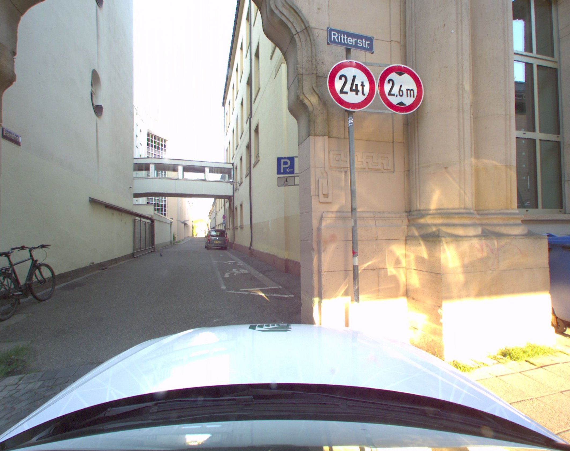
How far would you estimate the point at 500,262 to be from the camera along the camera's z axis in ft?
10.7

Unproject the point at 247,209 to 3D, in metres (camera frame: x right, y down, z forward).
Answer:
(-2.36, -0.95, 15.55)

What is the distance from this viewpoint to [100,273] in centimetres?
792

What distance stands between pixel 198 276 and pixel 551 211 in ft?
25.7

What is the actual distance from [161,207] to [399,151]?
4082 centimetres

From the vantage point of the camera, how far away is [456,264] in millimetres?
3048

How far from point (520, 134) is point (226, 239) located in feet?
65.4

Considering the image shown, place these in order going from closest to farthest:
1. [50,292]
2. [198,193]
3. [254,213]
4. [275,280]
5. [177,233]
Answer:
[50,292]
[275,280]
[254,213]
[198,193]
[177,233]

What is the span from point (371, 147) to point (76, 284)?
7.41 metres

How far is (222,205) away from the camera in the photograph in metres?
33.2

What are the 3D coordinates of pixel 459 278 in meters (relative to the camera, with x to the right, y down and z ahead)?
(1.94, 0.59, 3.06)

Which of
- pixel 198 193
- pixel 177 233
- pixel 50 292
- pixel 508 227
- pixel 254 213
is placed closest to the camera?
pixel 508 227

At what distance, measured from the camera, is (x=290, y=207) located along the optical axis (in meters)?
7.86

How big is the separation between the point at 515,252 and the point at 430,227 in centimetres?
112

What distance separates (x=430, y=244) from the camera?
3058 mm

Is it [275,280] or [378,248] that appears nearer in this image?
[378,248]

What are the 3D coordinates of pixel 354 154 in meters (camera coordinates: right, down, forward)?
(0.87, -0.91, 3.41)

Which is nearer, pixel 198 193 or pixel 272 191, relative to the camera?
pixel 272 191

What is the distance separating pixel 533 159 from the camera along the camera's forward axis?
5.41m

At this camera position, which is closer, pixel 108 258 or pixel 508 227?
pixel 508 227

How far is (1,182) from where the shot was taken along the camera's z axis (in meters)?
2.49

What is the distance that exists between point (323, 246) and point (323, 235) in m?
0.13

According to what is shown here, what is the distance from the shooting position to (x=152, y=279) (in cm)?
701
